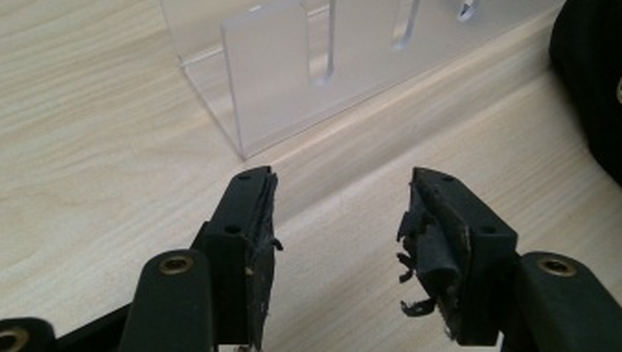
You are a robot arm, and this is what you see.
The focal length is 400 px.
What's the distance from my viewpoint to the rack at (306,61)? Approximately 0.140 meters.
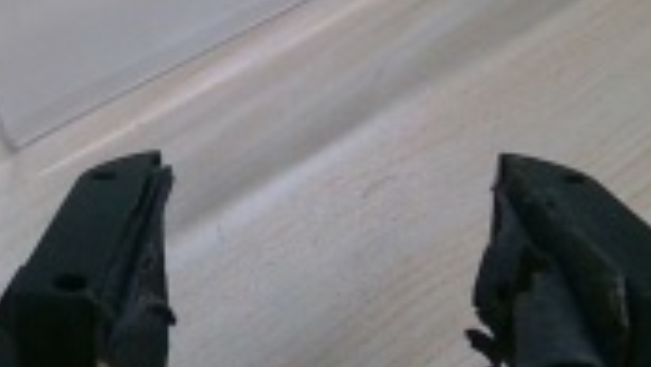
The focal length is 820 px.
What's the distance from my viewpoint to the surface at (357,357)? Approximately 0.147 meters.
